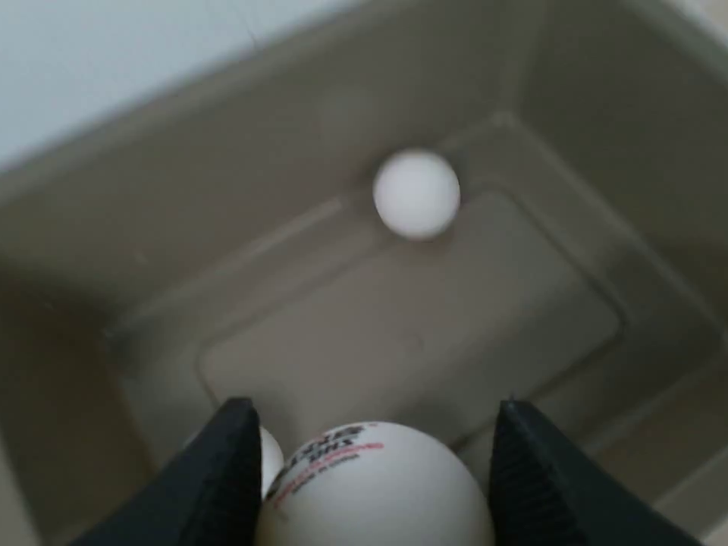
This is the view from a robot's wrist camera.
Q1. am i right that the spot at <533, 374> is further from camera than the spot at <707, 458>
A. No B. Yes
A1. B

